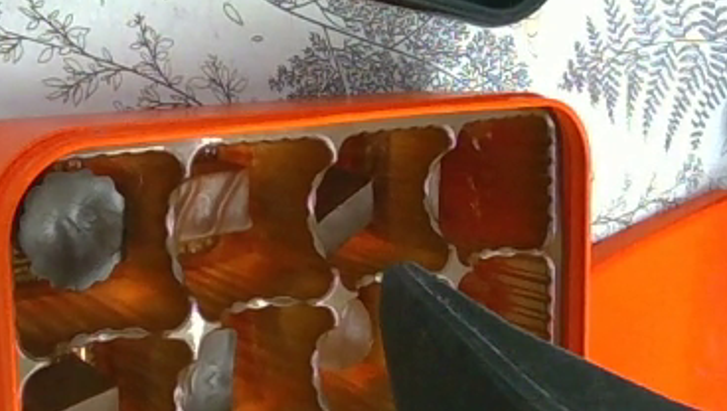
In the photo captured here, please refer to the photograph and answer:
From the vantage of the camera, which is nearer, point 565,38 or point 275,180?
point 275,180

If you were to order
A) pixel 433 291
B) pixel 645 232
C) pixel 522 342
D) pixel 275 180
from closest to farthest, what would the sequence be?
pixel 522 342, pixel 433 291, pixel 275 180, pixel 645 232

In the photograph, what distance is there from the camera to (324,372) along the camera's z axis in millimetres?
257

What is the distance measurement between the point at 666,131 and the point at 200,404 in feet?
0.859

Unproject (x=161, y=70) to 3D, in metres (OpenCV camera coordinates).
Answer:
(-0.058, -0.038, 0.234)

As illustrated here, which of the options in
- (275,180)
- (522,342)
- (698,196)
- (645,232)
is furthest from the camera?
(698,196)

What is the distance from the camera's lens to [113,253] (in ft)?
0.683

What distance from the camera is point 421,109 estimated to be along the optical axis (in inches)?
8.74

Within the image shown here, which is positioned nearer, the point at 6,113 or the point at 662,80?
the point at 6,113

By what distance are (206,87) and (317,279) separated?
66 millimetres

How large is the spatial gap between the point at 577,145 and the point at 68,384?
16.2cm

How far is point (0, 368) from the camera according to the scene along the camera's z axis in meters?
0.161

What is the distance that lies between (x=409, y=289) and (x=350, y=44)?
0.159 meters

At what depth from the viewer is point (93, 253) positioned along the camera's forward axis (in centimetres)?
20.4

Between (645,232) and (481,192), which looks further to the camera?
(645,232)

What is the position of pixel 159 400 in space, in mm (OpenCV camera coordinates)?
(-53, 50, 214)

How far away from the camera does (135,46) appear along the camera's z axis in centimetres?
22.8

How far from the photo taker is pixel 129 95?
9.01 inches

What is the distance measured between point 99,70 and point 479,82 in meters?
0.151

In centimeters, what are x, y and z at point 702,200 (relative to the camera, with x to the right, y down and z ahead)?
(14.9, -0.3, 42.2)

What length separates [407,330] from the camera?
0.137 meters

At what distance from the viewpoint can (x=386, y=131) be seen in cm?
24.6

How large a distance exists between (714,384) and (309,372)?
27.1 centimetres
